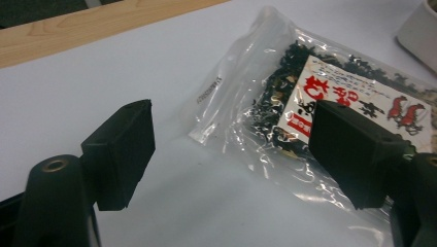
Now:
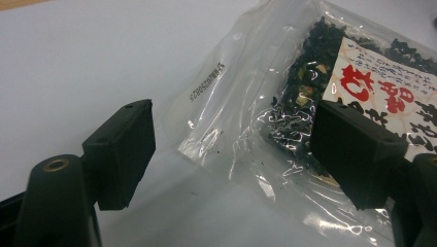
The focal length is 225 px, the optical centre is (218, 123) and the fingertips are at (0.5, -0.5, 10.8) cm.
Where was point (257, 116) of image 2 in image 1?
[242, 112]
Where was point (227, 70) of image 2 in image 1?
[223, 82]
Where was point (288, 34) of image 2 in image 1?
[267, 55]
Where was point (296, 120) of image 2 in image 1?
[269, 115]
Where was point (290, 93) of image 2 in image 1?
[265, 96]
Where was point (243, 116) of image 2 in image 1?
[233, 113]
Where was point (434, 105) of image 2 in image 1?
[373, 103]
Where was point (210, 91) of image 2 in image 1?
[211, 96]
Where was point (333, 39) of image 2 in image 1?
[301, 57]
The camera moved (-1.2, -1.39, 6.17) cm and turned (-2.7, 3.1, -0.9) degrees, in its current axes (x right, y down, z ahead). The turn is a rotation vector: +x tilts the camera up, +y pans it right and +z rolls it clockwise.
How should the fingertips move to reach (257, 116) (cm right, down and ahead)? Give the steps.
Same point in image 1: (242, 112)
Lens distortion: small
Without the rotation = (242, 112) rotated by (2.7, -3.1, 0.9) degrees = (230, 102)
Disparity in x = 230 - 257 = -27 px
Pixels from centre = 230 - 218 = 12 px
Depth = (focal length · move right - pixels from centre · move ahead) / disparity = (225 · (-1.2) - 12 · 6.17) / (-27) = (-270 - 74.04) / (-27) = -344.04 / (-27) = 12.7 cm
Right of the camera = (x - centre x) · depth / focal length = (257 - 218) · 12.7 / 225 = 2.2 cm
Down from the camera = (y - centre y) · depth / focal length = (116 - 123) · 12.7 / 225 = -0.4 cm
Offset = (right, down, depth) - fingertips = (2.2, -0.4, 12.7) - (0.5, -0.5, 10.8) = (1.7, 0.1, 1.9) cm
Between the fingers? no
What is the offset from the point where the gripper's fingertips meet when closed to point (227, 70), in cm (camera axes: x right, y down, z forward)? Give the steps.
Same point in image 1: (223, 82)
Lens distortion: small
Without the rotation = (223, 82) rotated by (2.7, -3.1, 0.9) degrees = (212, 71)
Disparity in x = 212 - 227 = -15 px
Pixels from centre = 212 - 218 = -6 px
Depth = (focal length · move right - pixels from centre · move ahead) / disparity = (225 · (-1.2) - (-6) · 6.17) / (-15) = (-270 - (-37.02)) / (-15) = -232.98 / (-15) = 15.5 cm
Right of the camera = (x - centre x) · depth / focal length = (227 - 218) · 15.5 / 225 = 0.6 cm
Down from the camera = (y - centre y) · depth / focal length = (70 - 123) · 15.5 / 225 = -3.7 cm
Offset = (right, down, depth) - fingertips = (0.6, -3.7, 15.5) - (0.5, -0.5, 10.8) = (0.1, -3.2, 4.7) cm
Between the fingers? no
